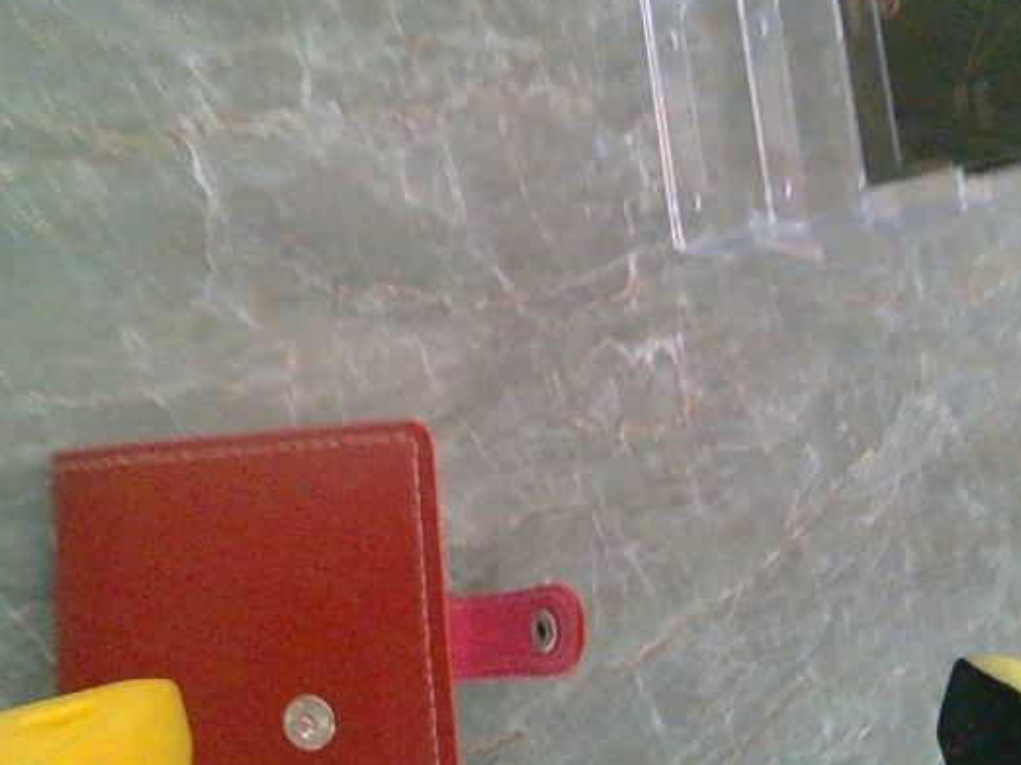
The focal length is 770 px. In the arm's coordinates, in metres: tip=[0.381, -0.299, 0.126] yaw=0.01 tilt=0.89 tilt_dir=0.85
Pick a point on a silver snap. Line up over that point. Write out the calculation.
Silver snap: at (310, 724)
Spot straight below the gripper: (372, 652)
Gap right in the picture ≈ -0.008 m
Gap up in the picture ≈ -0.013 m
Picture right, in the arm's axes = (cos(yaw), sin(yaw)) = (cos(0.01), sin(0.01)) = (1.000, 0.010)
Picture up, in the arm's axes = (-sin(yaw), cos(yaw)) = (-0.010, 1.000)
Move = gap right × picture right + gap up × picture up = -0.008 × (1.000, 0.010) + (-0.013) × (-0.010, 1.000) = (-0.008, -0.013) m
New position = tip + move = (0.381, -0.299) + (-0.008, -0.013) = (0.373, -0.312) m
Length of the move = √((-0.008)² + (-0.013)²) = 0.015 m
Lined up already (within 0.02 m)? 0.015 < 0.02, so yes
